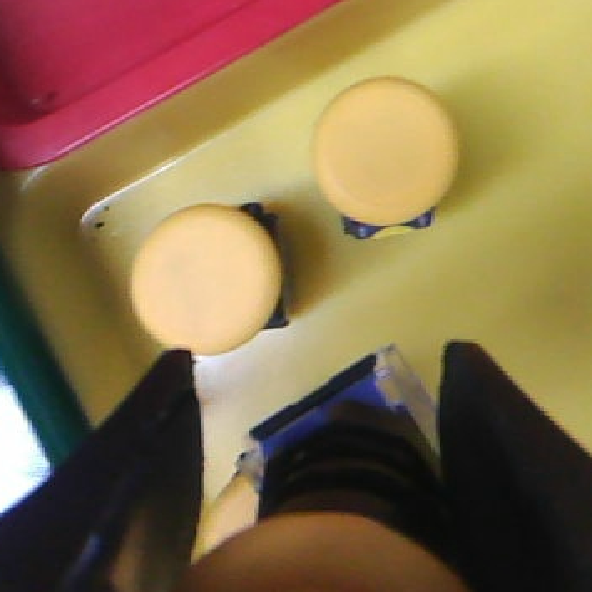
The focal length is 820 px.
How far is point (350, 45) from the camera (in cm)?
28.3
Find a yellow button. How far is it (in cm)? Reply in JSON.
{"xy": [383, 151], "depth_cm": 20.9}
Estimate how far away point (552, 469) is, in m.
0.081
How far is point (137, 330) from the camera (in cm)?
28.1
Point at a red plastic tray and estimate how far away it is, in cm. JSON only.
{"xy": [34, 47], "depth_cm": 29.2}
